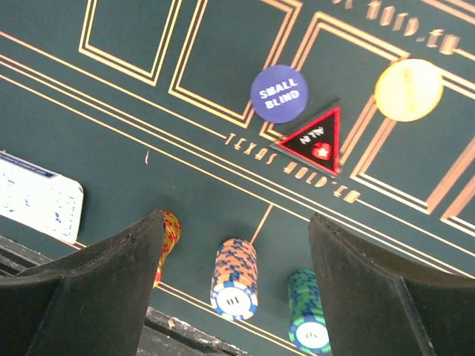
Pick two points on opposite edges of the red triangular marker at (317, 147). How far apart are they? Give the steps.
Real size ≈ 5.1 cm
Endpoints: (305, 126), (334, 175)
Size in pixels = √((334 − 305)² + (175 − 126)²) = 57 px
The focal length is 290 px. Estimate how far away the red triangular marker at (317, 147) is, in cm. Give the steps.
Depth = focal length × real size / size in pixels = 290 × 5.1 / 57 = 25.9 cm
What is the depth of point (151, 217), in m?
0.134
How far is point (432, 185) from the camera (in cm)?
25.4
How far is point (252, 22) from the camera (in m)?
0.236
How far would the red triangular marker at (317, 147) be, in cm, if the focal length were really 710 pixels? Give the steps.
Depth = focal length × real size / size in pixels = 710 × 5.1 / 57 = 63.5 cm
